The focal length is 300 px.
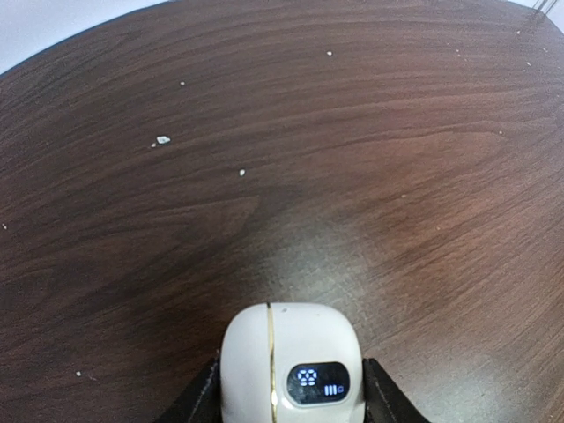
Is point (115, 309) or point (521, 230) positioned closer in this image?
point (115, 309)

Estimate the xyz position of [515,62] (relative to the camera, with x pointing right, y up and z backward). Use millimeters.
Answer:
(266, 187, -246)

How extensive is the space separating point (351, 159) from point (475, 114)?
13.0cm

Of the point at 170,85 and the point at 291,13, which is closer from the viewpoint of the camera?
the point at 170,85

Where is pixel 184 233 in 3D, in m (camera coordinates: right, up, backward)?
(-0.054, -0.007, -0.147)

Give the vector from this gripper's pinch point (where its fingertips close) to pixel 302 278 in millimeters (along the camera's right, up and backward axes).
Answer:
(5, 24, -52)

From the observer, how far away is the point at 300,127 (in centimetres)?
17.5

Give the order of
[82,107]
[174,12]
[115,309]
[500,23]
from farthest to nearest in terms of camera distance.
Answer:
[500,23], [174,12], [82,107], [115,309]

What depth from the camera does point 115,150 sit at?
0.159m

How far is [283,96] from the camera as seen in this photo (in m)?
0.182

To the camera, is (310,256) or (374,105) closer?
(310,256)

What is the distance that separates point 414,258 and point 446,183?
58 mm

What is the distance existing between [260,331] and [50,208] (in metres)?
0.157

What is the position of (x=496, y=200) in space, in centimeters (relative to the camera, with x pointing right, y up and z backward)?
(14.5, 1.4, -17.4)

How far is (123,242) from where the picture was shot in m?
0.141

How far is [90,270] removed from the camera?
0.440 feet

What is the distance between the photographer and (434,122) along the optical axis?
190 mm

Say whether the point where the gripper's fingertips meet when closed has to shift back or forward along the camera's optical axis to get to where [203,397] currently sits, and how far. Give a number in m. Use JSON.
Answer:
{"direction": "back", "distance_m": 0.023}

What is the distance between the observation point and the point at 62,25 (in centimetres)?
19.2

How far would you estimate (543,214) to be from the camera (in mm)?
177

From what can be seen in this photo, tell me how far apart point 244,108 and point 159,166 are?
0.209 feet

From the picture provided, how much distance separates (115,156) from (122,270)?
7.1cm

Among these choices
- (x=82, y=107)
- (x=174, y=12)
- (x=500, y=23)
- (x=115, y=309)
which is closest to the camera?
(x=115, y=309)

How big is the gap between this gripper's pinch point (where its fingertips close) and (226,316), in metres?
0.053

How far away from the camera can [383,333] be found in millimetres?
139

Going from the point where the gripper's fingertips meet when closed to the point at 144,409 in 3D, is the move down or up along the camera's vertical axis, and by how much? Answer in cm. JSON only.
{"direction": "down", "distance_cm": 4.1}
